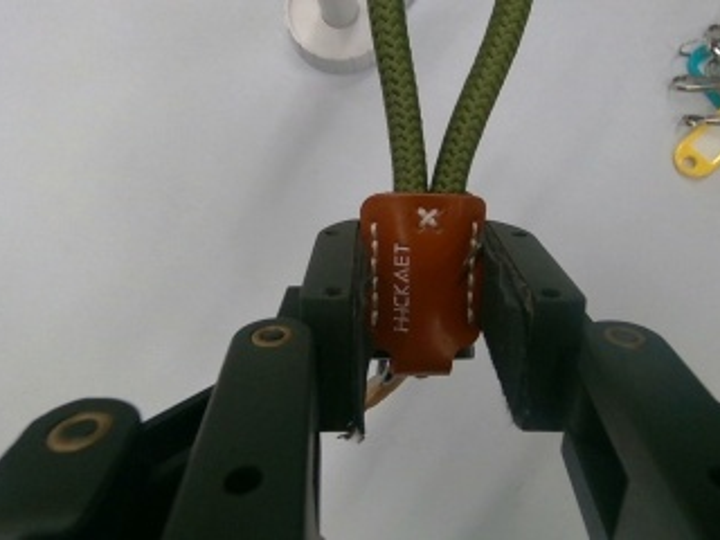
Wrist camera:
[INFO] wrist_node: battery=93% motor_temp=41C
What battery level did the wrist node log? 93%
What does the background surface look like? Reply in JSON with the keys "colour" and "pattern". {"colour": "pale grey-white", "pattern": "plain"}
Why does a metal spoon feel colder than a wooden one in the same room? Metal conducts heat away from your hand faster than wood does.
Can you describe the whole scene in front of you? My dark gripper is holding an orange-brown leather piece with pale stitching, attached to a green braided cord. Behind it is a plain, pale surface. A round white object is partly visible at the top, and some metal clips with yellow and blue tags are at the right edge.
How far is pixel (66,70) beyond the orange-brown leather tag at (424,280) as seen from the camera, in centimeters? Roughly 18.0 centimetres.
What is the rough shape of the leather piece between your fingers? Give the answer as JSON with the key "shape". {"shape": "rectangle with rounded corners and a narrower bottom end"}
